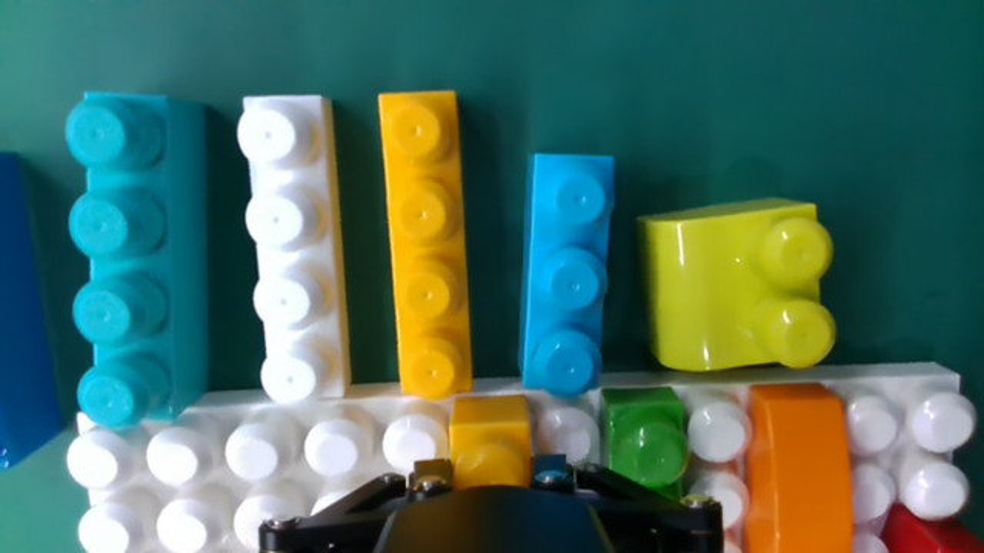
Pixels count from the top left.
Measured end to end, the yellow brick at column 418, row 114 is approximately 12.2 cm.
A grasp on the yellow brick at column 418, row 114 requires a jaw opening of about 3.0 cm.
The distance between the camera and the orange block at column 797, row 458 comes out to 28.1 cm.
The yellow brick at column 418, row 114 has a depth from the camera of 26.5 cm.
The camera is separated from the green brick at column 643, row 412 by 28.6 cm.
